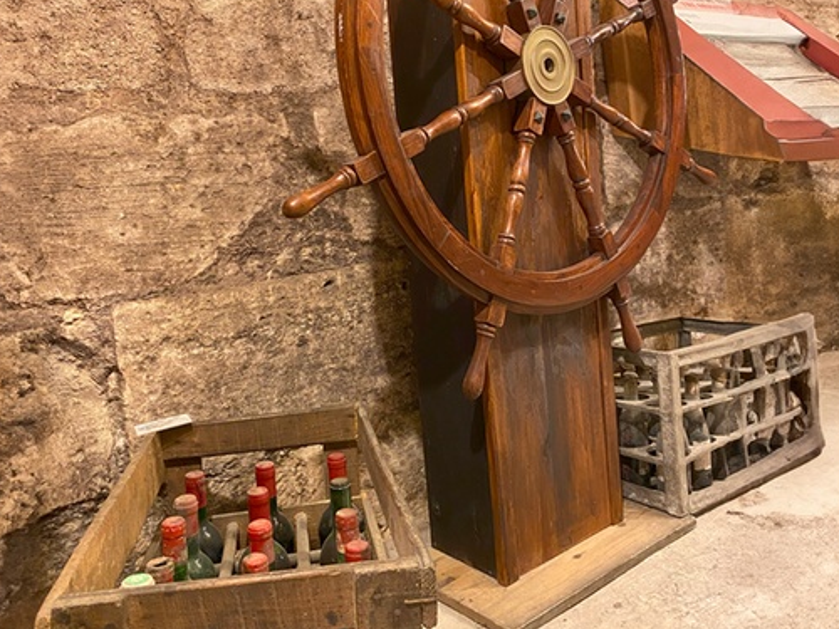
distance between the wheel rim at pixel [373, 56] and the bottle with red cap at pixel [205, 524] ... 0.82 m
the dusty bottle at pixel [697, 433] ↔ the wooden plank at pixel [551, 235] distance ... 0.58 m
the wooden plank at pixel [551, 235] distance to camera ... 1.75 m
